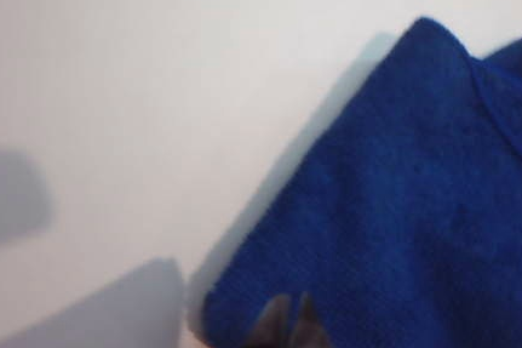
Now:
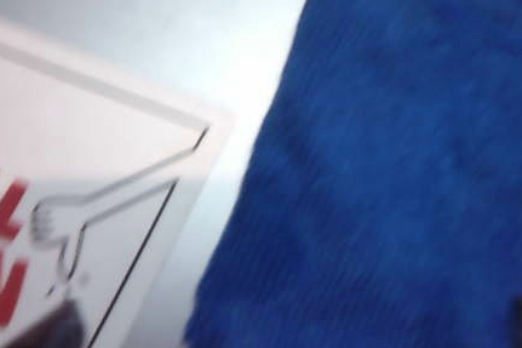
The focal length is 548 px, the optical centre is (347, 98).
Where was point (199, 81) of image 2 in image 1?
out of view
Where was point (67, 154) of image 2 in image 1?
out of view
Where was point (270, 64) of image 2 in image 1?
out of view
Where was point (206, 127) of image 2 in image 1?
out of view
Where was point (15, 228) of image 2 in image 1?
out of view
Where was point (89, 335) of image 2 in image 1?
on the gripper
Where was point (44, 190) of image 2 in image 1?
out of view
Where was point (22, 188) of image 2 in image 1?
out of view
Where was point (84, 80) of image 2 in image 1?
out of view
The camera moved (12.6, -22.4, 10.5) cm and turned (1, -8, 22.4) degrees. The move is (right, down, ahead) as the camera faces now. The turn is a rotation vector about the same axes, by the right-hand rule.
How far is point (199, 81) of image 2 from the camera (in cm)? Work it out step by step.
Match in image 1: out of view, so can't triangulate
Depth ≈ 16.9 cm
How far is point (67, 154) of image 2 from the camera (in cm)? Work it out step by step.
Match in image 1: out of view, so can't triangulate
Depth ≈ 15.9 cm
